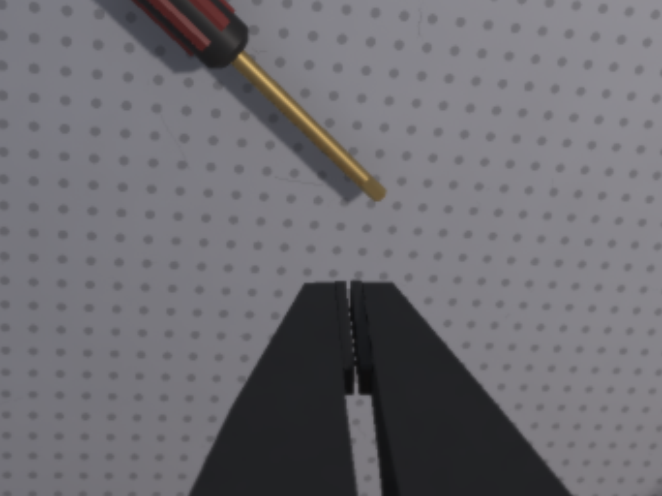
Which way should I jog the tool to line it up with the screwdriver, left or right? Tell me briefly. Left for the screwdriver.
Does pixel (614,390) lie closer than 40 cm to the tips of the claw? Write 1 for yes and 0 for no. 1
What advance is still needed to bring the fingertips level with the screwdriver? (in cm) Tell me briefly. Approx. 13.0 cm.
